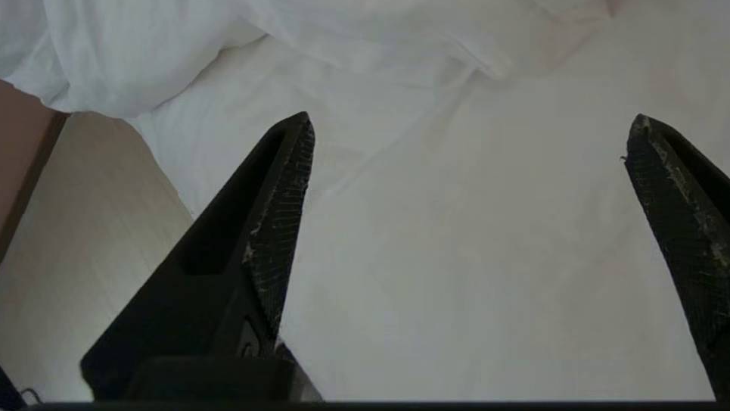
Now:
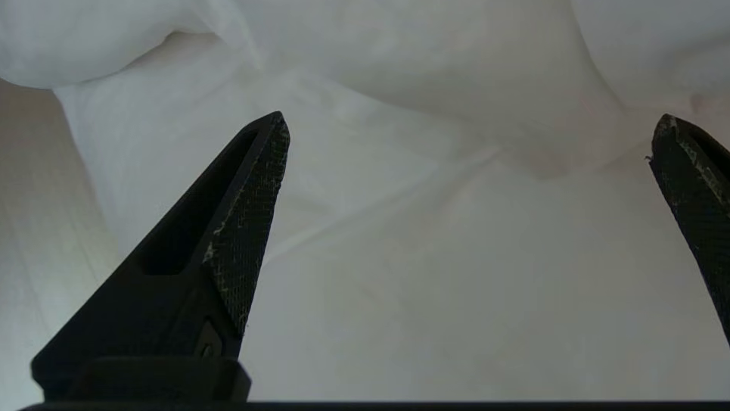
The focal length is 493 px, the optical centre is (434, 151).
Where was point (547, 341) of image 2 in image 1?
[533, 203]
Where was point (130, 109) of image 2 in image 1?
[199, 116]
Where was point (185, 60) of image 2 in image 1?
[235, 66]
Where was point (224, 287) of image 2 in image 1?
on the gripper
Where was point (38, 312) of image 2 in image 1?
hidden
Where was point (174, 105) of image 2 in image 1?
[232, 104]
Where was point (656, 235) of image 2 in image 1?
[599, 106]
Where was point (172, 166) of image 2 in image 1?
[238, 151]
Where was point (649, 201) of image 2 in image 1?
[590, 83]
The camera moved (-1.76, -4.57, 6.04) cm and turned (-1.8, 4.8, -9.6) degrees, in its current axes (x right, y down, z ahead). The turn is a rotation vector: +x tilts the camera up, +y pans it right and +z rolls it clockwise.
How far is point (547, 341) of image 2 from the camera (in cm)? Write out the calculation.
Match in image 1: (533, 203)
Lens distortion: small
With the camera's turn undone = (533, 203) rotated by (1.8, -4.8, 9.6) degrees = (482, 199)
Disparity in y = 199 - 341 = -142 px
Pixels from centre = 199 - 151 = 48 px
Depth = (focal length * move down - pixels from centre * move ahead) / disparity = (493 * (-4.57) - 48 * 6.04) / (-142) = (-2253.01 - 289.92) / (-142) = -2542.93 / (-142) = 17.9 cm
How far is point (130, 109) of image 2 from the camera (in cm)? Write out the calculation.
Match in image 1: (199, 116)
Lens distortion: small
With the camera's turn undone = (199, 116) rotated by (1.8, -4.8, 9.6) degrees = (156, 54)
Disparity in y = 54 - 109 = -55 px
Pixels from centre = 54 - 151 = -97 px
Depth = (focal length * move down - pixels from centre * move ahead) / disparity = (493 * (-4.57) - (-97) * 6.04) / (-55) = (-2253.01 - (-585.88)) / (-55) = -1667.13 / (-55) = 30.3 cm
